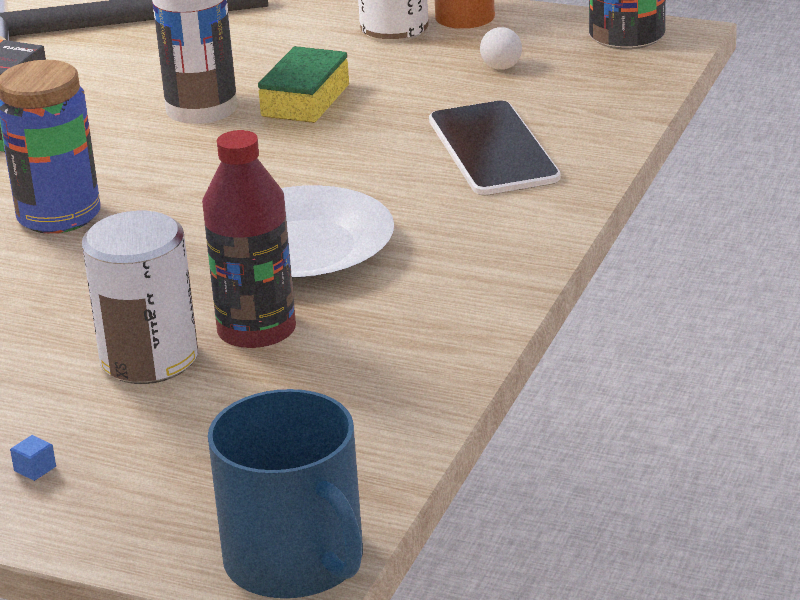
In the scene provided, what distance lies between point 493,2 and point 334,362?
2.099ft

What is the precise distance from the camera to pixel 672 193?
343.6 centimetres

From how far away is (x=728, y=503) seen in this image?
8.859 ft

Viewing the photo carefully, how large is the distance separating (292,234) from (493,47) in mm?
348

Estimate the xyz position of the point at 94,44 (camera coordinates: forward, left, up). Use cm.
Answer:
(205.1, 30.6, 25.6)

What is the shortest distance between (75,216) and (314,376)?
0.31 m

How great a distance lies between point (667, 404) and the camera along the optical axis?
290.4 centimetres

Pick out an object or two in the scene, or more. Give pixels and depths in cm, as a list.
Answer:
- block [33,457]: 140.7 cm
- mug [287,508]: 125.7 cm

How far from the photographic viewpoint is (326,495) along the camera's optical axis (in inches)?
49.06

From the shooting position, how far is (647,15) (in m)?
1.96

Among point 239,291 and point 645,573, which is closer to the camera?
point 239,291

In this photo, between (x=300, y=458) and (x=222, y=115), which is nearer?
(x=300, y=458)

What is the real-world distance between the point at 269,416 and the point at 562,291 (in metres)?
0.35

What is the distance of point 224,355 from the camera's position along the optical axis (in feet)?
5.06

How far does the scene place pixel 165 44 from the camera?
1.85 meters

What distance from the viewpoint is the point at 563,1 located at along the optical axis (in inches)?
163.52

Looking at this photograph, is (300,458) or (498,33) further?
(498,33)

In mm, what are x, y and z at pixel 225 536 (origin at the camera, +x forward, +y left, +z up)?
(1296, 110, -150)
